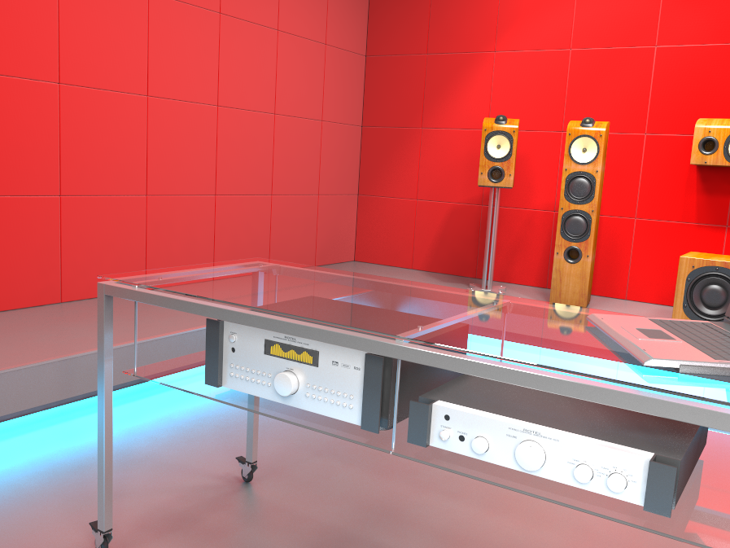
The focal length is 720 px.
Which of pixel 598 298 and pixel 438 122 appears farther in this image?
pixel 438 122

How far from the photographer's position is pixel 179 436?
252 centimetres

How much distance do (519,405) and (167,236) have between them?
2.97m

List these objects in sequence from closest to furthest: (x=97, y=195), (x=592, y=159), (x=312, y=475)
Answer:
(x=312, y=475) → (x=97, y=195) → (x=592, y=159)

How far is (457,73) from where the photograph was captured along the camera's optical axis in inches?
192

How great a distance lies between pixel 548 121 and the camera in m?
4.58

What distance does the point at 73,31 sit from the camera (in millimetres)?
3267

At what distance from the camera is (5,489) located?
2.05 meters

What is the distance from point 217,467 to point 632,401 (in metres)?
1.58

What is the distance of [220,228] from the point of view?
13.8 ft

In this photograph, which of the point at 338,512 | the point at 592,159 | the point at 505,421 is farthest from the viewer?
the point at 592,159

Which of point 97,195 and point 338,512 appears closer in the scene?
point 338,512

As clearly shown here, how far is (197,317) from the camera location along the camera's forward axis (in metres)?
3.25

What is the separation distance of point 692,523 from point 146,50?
3350 mm

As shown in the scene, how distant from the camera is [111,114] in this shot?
137 inches

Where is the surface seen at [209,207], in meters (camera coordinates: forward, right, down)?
(4.12, -0.89, -0.38)

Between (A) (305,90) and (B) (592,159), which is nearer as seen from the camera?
(B) (592,159)

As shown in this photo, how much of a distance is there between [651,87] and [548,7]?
2.71 ft

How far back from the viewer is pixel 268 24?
4.34 meters

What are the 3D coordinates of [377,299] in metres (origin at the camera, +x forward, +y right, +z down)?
(1.54, 0.03, 0.05)

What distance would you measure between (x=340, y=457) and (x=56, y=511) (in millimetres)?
889

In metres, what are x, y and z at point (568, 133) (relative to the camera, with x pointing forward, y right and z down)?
(3.96, 1.11, -0.77)

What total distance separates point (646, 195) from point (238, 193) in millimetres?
2434
